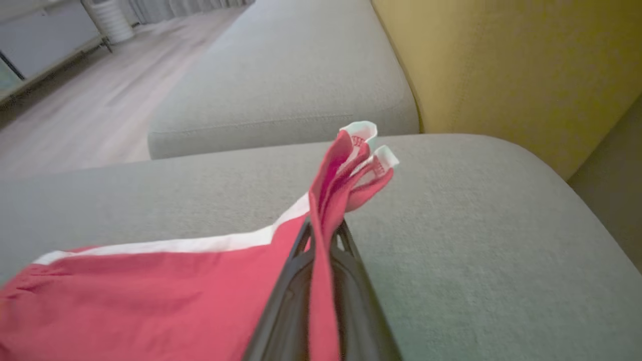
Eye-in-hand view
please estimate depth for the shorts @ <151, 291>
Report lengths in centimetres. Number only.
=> 17.6
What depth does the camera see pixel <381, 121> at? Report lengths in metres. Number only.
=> 0.440
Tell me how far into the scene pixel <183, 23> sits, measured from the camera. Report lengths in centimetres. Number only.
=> 262.9
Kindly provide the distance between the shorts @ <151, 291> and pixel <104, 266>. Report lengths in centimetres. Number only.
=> 5.3
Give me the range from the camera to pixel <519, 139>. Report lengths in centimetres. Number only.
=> 39.5
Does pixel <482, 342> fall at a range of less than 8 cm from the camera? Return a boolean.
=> false
